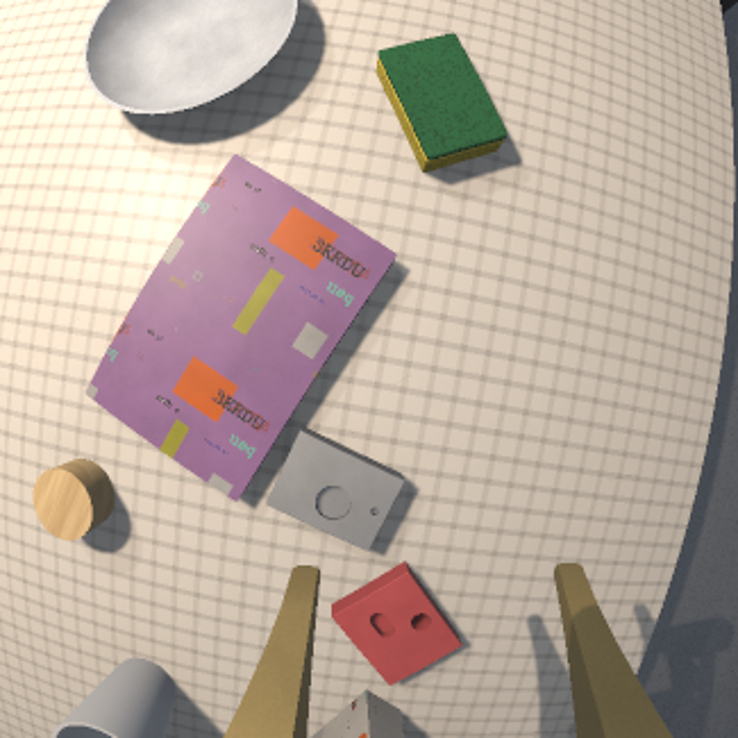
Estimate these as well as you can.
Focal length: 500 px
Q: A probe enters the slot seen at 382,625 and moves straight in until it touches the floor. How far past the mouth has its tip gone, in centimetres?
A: 0.8 centimetres.
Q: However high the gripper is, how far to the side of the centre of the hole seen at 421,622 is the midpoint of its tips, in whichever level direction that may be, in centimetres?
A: 12.6 centimetres.
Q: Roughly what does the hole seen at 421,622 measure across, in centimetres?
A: 1.4 centimetres.
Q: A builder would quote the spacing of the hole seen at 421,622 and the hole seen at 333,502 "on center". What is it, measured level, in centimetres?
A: 10.4 centimetres.
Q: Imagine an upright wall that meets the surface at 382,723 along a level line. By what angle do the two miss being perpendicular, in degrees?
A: 90 degrees.
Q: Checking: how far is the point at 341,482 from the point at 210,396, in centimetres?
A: 9.7 centimetres.
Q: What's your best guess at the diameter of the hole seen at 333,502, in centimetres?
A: 2.2 centimetres.
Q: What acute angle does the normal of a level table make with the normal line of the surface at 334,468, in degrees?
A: 0 degrees.
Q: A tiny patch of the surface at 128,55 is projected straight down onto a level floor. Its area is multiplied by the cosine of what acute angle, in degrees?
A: 34 degrees.
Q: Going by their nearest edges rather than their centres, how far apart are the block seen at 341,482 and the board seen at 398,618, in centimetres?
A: 2.7 centimetres.
